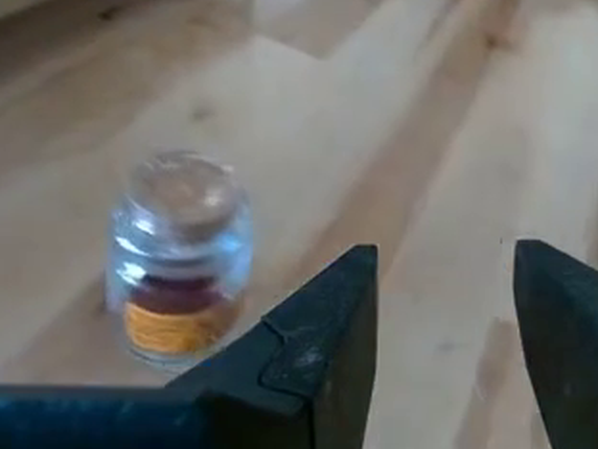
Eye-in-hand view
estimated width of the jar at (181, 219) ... 3.8 centimeters.
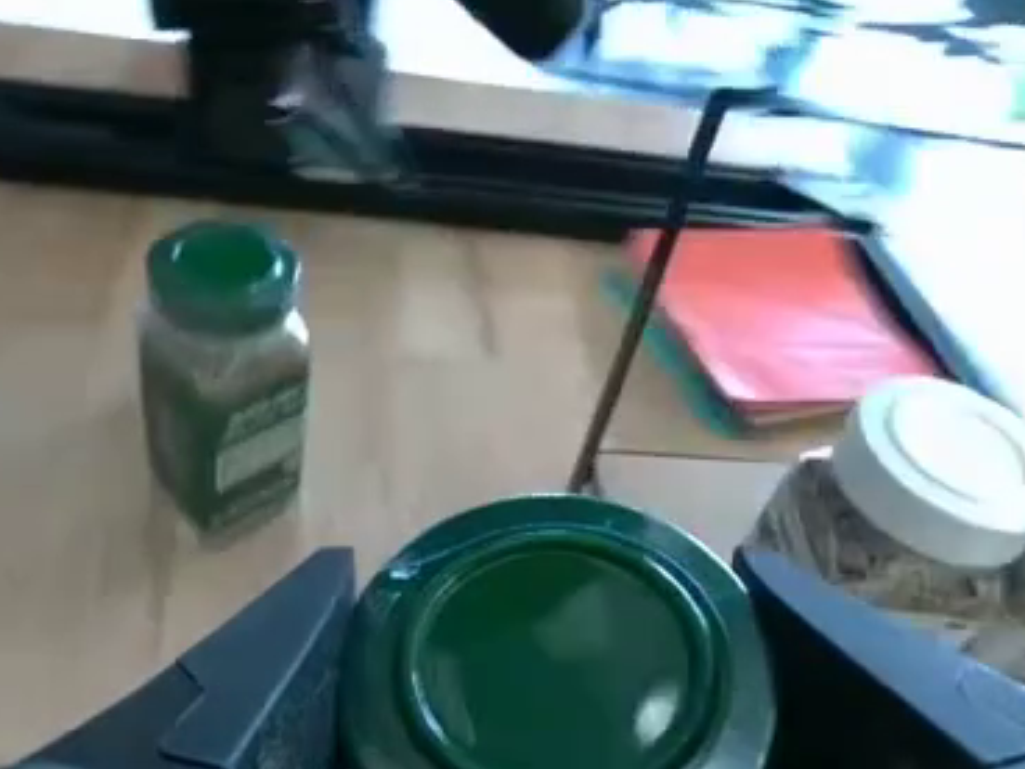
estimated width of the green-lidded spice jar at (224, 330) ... 5.2 centimeters.
